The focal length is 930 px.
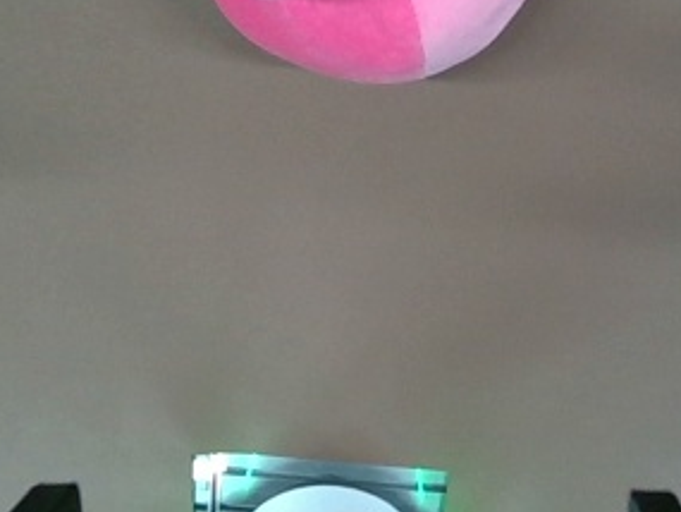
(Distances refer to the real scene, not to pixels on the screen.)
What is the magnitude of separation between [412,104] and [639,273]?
0.657 feet

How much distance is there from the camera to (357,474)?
0.730 meters

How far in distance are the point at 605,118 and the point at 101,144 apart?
12.70 inches

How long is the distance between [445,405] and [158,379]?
0.210m

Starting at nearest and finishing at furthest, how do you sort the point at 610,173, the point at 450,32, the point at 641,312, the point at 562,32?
the point at 450,32 → the point at 562,32 → the point at 610,173 → the point at 641,312

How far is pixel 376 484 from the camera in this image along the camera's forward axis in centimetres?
74.0

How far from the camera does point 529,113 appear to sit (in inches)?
22.55

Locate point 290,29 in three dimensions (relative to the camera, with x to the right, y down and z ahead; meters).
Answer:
(-0.023, -0.104, 0.422)

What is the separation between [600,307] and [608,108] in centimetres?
14.9

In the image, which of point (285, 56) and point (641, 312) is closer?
point (285, 56)

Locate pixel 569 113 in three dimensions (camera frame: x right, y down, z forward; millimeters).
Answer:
(145, -90, 571)

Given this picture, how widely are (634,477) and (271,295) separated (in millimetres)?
317

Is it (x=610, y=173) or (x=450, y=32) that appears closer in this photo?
(x=450, y=32)

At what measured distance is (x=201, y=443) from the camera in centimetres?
72.3

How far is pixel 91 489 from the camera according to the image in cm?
75.2

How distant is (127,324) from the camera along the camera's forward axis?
673 millimetres

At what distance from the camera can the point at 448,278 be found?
0.637 meters

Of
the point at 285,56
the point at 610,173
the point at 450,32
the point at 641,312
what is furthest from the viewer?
the point at 641,312

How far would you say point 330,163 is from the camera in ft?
1.967

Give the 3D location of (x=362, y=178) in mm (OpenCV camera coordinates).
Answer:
(15, -51, 603)

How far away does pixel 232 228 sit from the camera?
24.74 inches

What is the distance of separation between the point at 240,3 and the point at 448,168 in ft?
0.713

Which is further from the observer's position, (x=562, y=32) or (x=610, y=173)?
(x=610, y=173)
